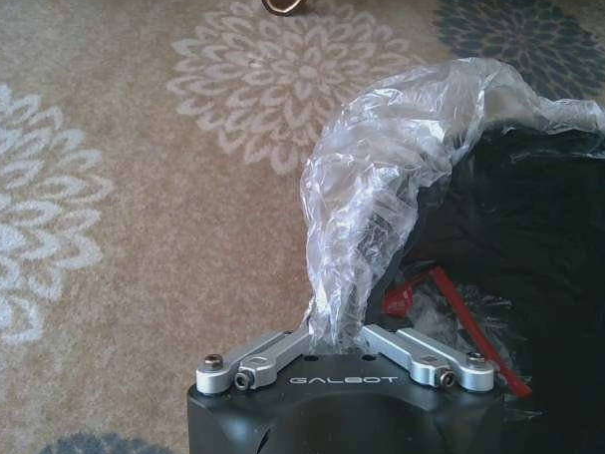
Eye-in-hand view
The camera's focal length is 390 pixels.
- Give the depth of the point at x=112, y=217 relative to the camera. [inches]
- Maybe 19.6 inches.
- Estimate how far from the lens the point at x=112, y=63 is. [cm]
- 62.8 centimeters or so.
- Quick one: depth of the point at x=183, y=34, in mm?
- I'd say 683 millimeters.
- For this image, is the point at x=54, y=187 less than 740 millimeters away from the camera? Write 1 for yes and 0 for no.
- 1
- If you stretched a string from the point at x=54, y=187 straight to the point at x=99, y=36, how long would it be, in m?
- I get 0.301 meters.
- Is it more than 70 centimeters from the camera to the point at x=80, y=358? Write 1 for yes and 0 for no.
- 0
